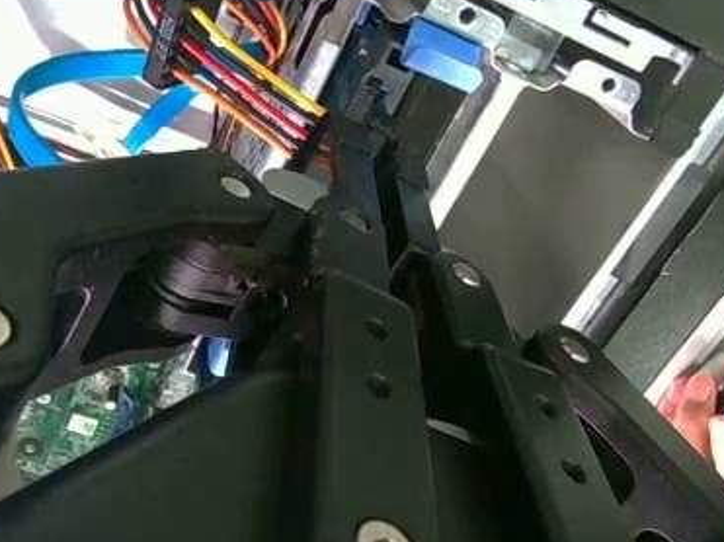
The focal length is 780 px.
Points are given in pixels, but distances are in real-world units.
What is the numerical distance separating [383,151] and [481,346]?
0.201 ft

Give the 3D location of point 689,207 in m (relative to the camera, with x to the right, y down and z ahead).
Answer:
(0.072, -0.014, 0.174)

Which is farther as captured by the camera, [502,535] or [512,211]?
[512,211]

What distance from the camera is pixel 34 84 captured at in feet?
0.556

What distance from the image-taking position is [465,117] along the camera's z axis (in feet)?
0.569

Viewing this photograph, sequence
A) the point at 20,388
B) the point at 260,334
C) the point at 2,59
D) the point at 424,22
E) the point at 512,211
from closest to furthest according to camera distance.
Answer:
the point at 20,388 → the point at 260,334 → the point at 424,22 → the point at 512,211 → the point at 2,59

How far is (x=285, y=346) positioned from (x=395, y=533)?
0.106ft

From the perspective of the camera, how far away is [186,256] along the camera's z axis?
0.105 metres

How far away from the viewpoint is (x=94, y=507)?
6.3cm

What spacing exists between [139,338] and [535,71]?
105mm

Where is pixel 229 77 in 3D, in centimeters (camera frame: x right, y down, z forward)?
(-2.7, -3.9, 15.2)

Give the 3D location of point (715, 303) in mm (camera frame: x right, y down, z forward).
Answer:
(81, 7, 184)

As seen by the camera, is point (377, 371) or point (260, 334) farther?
point (260, 334)

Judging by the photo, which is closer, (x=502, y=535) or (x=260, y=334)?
(x=502, y=535)

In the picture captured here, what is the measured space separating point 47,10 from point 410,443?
0.276 meters

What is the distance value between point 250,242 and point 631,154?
0.411 feet

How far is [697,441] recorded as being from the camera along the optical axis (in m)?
0.410

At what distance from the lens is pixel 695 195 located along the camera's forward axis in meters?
0.173

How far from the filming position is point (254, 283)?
0.111 metres

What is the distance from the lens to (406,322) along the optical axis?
9.8 cm

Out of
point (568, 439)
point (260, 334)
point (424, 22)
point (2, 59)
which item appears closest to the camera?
point (568, 439)

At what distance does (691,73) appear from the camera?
0.158m

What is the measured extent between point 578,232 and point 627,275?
0.032 meters
